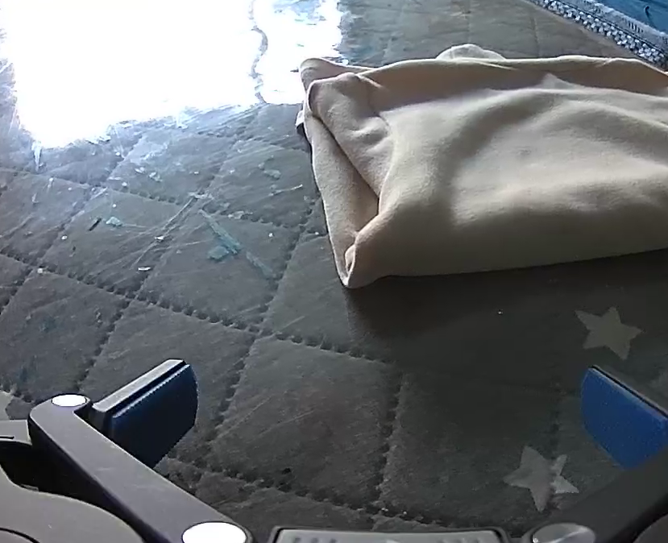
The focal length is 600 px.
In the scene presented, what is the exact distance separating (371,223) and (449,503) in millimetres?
109

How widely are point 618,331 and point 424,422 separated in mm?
86

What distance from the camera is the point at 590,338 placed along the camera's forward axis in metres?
0.208

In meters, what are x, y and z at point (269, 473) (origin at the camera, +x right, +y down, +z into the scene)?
(-0.020, 0.061, 0.174)

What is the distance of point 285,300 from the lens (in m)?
0.226

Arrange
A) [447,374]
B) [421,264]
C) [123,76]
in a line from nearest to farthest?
[447,374], [421,264], [123,76]

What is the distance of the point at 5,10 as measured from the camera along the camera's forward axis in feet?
1.524

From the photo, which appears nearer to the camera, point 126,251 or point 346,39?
point 126,251

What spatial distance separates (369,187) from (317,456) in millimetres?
129

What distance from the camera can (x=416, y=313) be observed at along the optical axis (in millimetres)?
221

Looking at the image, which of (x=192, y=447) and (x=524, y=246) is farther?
(x=524, y=246)

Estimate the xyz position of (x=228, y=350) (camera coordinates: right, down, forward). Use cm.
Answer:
(-3.7, 2.8, 20.9)

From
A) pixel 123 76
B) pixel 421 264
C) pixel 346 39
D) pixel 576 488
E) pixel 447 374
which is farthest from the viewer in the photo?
pixel 346 39

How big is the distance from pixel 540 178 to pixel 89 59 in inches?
12.09

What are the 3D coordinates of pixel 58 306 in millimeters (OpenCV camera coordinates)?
(-109, 15, 218)

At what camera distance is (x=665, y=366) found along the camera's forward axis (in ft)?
0.645

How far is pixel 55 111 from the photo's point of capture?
320 mm

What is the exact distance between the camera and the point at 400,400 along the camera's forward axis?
0.195 metres

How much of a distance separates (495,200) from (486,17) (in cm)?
26.6

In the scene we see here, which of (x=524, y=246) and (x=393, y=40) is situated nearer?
(x=524, y=246)

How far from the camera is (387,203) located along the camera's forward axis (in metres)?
0.234

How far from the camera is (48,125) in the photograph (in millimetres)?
309

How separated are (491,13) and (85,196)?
1.165 ft
